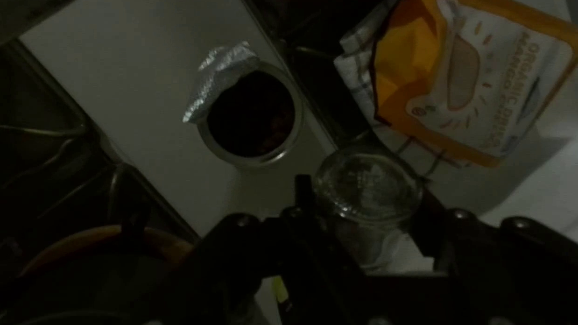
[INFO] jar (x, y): [365, 186]
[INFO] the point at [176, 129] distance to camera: 32.1 cm
